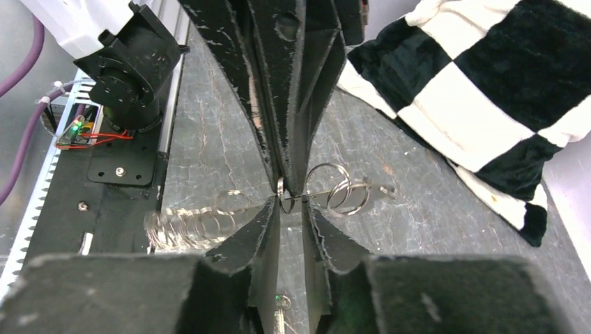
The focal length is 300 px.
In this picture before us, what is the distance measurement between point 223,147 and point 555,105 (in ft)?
1.51

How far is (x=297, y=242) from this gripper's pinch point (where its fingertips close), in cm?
25.6

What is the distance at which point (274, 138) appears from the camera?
0.13m

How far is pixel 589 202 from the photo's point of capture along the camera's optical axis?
0.56 metres

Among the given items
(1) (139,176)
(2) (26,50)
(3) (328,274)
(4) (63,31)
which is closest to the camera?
(3) (328,274)

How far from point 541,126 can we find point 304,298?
41.2 centimetres

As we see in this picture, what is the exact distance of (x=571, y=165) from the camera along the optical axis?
58.7 centimetres

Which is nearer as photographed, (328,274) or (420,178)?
(328,274)

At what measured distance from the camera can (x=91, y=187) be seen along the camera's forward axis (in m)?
0.34

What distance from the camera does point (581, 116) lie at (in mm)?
420

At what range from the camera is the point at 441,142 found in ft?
1.66

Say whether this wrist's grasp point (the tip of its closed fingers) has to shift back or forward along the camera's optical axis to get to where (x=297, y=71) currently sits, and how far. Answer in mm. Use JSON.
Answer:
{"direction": "back", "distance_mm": 37}

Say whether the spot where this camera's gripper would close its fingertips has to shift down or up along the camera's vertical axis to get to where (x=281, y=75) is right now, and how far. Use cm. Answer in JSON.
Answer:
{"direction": "up", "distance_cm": 5.1}

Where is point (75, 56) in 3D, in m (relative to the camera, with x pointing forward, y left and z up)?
(0.270, 0.198, 0.101)

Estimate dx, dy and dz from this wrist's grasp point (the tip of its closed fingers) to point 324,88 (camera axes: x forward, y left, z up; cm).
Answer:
(0.3, -1.7, 5.7)

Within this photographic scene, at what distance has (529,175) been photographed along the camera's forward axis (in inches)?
19.49

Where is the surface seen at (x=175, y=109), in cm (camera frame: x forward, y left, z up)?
(42.5, 16.8, 8.3)

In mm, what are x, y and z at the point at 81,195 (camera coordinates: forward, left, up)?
(335, 238, -31)

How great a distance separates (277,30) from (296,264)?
1.062ft

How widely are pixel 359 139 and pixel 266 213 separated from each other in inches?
16.03

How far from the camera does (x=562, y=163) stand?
1.971 ft

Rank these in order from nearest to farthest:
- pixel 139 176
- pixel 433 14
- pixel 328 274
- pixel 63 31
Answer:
pixel 328 274
pixel 63 31
pixel 139 176
pixel 433 14

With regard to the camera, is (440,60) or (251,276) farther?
(440,60)

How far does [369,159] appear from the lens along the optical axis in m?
0.49

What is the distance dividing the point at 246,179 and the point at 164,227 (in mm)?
117

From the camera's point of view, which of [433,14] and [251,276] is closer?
[251,276]

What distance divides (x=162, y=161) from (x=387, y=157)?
0.34 metres
